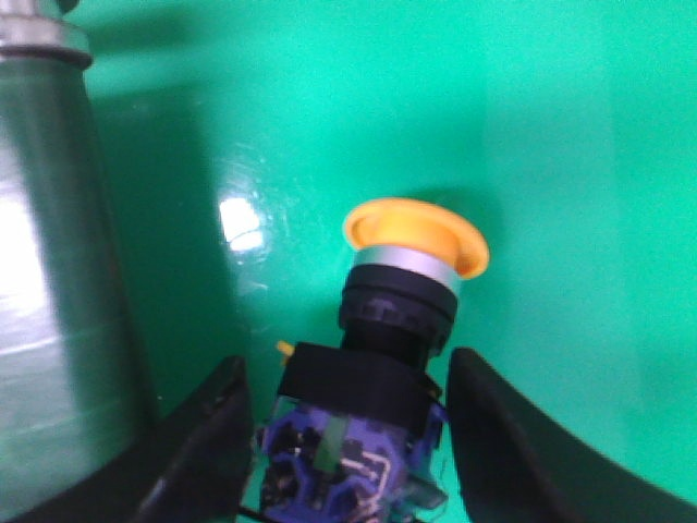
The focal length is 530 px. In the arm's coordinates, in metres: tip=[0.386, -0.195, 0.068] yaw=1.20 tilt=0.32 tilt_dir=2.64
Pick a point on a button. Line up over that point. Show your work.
Button: pixel (398, 316)
Spot straight below the gripper: (358, 396)
Error right in the picture ≈ 0.008 m
Error up in the picture ≈ 0.017 m
Picture right, in the arm's axes = (cos(yaw), sin(yaw)) = (cos(1.20), sin(1.20)) = (0.362, 0.932)
Picture up, in the arm's axes = (-sin(yaw), cos(yaw)) = (-0.932, 0.362)
Move = error right * picture right + error up * picture up = 0.008 * (0.362, 0.932) + 0.017 * (-0.932, 0.362) = (-0.013, 0.014) m
Goal = tip + move = (0.386, -0.195) + (-0.013, 0.014) = (0.373, -0.181) m
Length of the move = sqrt((-0.013)^2 + 0.014^2) = 0.019 m
Lined up before moving (within 0.02 m)? 0.019 < 0.02, so yes
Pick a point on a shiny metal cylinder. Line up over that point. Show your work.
Shiny metal cylinder: pixel (54, 274)
Spot straight below the gripper: (358, 396)
Error right in the picture ≈ -0.057 m
Error up in the picture ≈ 0.030 m
Picture right, in the arm's axes = (cos(yaw), sin(yaw)) = (cos(1.20), sin(1.20)) = (0.362, 0.932)
Picture up, in the arm's axes = (-sin(yaw), cos(yaw)) = (-0.932, 0.362)
Move = error right * picture right + error up * picture up = -0.057 * (0.362, 0.932) + 0.030 * (-0.932, 0.362) = (-0.049, -0.042) m
Goal = tip + move = (0.386, -0.195) + (-0.049, -0.042) = (0.337, -0.237) m
Length of the move = sqrt((-0.049)^2 + (-0.042)^2) = 0.065 m
Lined up before moving (within 0.02 m)? 0.065 >= 0.02, so no
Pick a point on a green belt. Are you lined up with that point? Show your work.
Green belt: pixel (545, 131)
Spot straight below the gripper: (358, 396)
Error right in the picture ≈ 0.063 m
Error up in the picture ≈ 0.066 m
Picture right, in the arm's axes = (cos(yaw), sin(yaw)) = (cos(1.20), sin(1.20)) = (0.362, 0.932)
Picture up, in the arm's axes = (-sin(yaw), cos(yaw)) = (-0.932, 0.362)
Move = error right * picture right + error up * picture up = 0.063 * (0.362, 0.932) + 0.066 * (-0.932, 0.362) = (-0.039, 0.083) m
Goal = tip + move = (0.386, -0.195) + (-0.039, 0.083) = (0.347, -0.112) m
Length of the move = sqrt((-0.039)^2 + 0.083^2) = 0.092 m
Lined up (within 0.02 m)? 0.092 >= 0.02, so no
